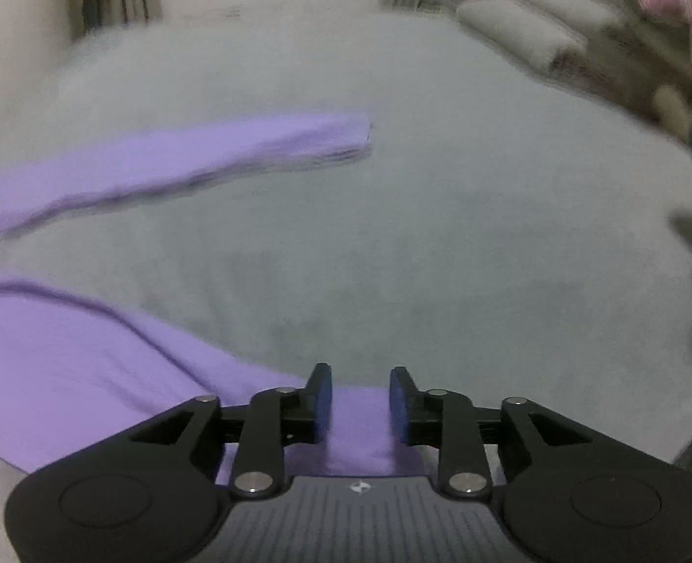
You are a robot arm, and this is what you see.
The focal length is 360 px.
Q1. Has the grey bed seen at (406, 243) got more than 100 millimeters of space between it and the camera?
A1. yes

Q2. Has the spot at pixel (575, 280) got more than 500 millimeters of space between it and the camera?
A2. no

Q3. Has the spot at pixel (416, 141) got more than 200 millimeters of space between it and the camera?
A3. yes

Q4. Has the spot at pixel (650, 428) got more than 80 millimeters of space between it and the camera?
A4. yes

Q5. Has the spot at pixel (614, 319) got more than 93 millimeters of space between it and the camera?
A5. yes

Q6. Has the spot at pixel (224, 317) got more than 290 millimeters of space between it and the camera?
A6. no

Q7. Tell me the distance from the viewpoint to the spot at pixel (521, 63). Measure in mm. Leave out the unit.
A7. 653

